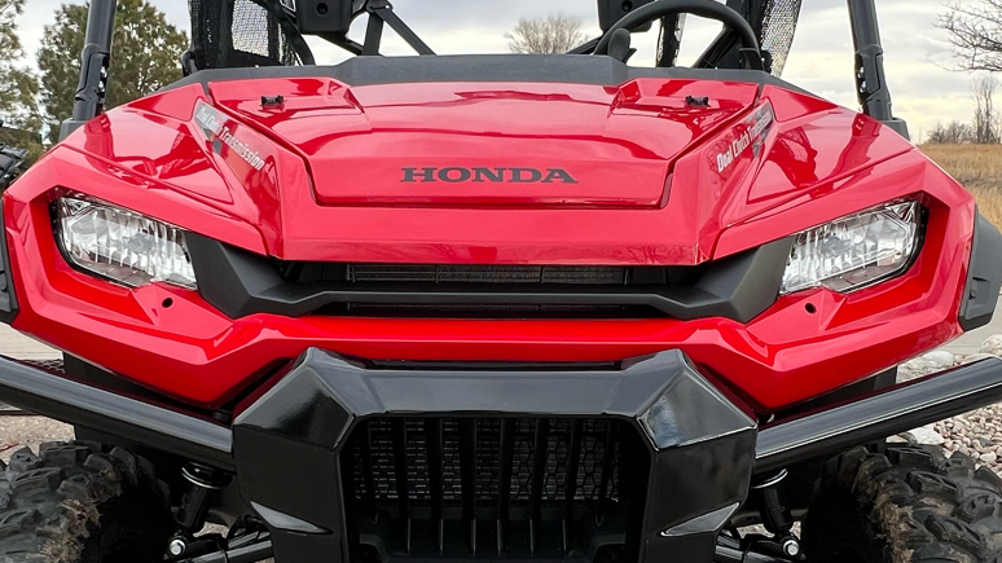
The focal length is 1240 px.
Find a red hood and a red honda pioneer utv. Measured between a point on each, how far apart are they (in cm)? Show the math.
Red hood: pixel (487, 170), depth ~ 151.0 cm
Red honda pioneer utv: pixel (487, 361), depth ~ 149.4 cm
Difference across the image ~ 23.3 cm
Depth difference = 151.0 - 149.4 = 1.6 cm
Total distance = sqrt(difference across the image**2 + depth difference**2) = sqrt(23.3**2 + 1.6**2) = 23.4 cm
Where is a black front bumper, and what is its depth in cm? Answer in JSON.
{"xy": [487, 501], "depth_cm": 158.5}
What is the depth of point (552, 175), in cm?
150.8
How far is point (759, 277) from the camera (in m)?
1.511
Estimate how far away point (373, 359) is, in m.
1.496
